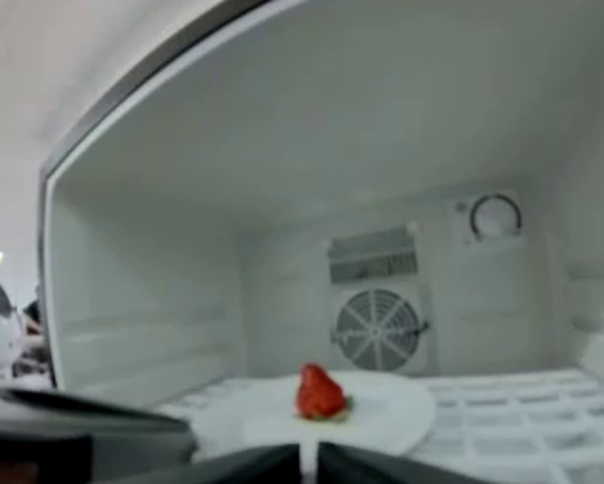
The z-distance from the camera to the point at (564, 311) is 0.184 m.
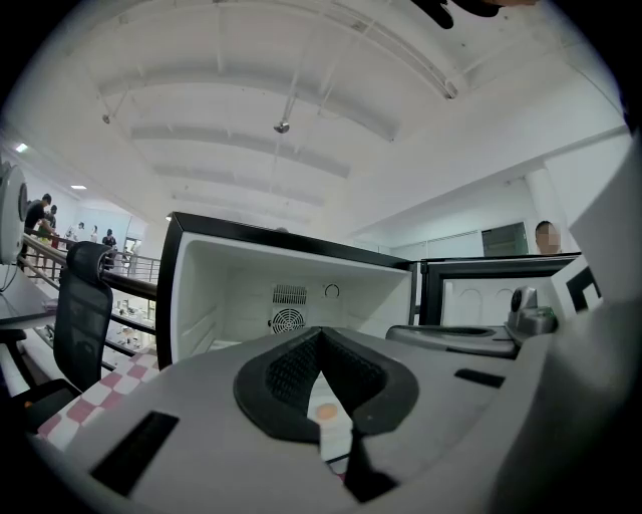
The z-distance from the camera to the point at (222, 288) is 0.310 m.
